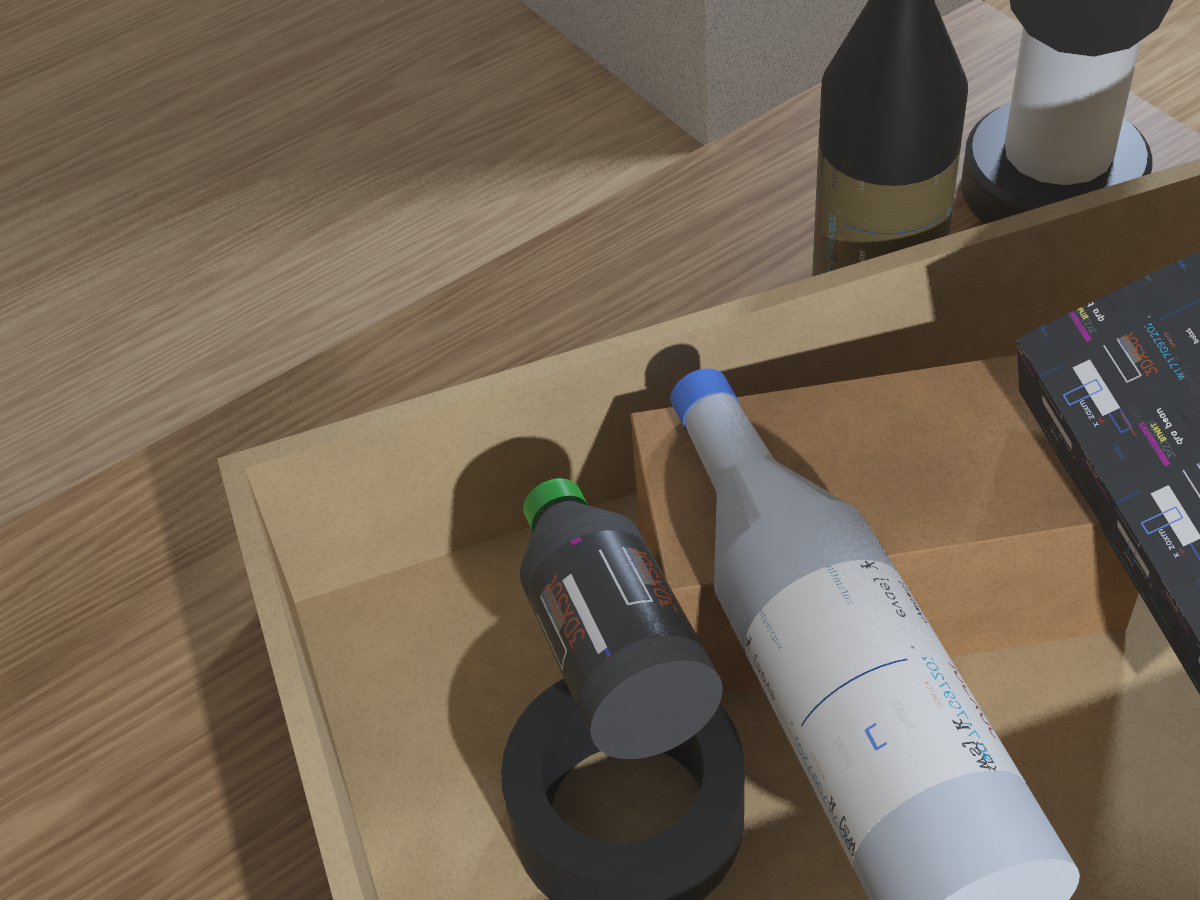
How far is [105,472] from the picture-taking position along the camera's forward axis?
95.6cm

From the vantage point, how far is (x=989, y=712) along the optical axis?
2.659ft

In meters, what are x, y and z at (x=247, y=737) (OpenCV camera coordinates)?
(-0.182, 0.149, 0.833)

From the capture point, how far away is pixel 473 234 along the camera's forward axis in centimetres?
224.2

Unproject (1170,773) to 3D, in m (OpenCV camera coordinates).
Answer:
(0.277, 0.157, 0.782)

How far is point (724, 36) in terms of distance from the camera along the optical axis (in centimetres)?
219.4

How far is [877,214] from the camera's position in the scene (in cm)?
86.5

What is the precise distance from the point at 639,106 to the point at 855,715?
186.4cm

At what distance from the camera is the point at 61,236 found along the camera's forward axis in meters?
2.297

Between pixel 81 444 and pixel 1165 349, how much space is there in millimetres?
1597

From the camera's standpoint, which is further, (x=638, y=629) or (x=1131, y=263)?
(x=1131, y=263)

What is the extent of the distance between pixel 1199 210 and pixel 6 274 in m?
1.786

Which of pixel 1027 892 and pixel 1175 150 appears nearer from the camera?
pixel 1027 892

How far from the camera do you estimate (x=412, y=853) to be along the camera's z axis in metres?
0.782

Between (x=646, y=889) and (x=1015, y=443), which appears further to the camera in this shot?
(x=1015, y=443)

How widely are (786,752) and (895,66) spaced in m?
0.347

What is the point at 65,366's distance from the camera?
213.0 centimetres
